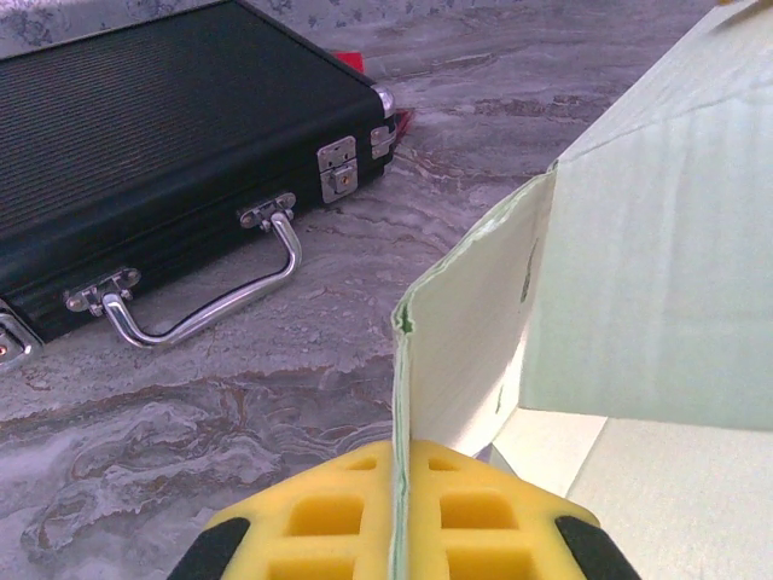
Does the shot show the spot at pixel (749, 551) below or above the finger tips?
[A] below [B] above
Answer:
[A] below
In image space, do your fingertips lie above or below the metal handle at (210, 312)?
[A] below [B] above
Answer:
[A] below
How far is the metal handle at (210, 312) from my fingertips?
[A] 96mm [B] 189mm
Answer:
[B] 189mm
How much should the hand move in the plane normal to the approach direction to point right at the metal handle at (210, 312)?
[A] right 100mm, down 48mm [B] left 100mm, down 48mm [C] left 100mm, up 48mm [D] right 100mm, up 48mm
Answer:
[B] left 100mm, down 48mm
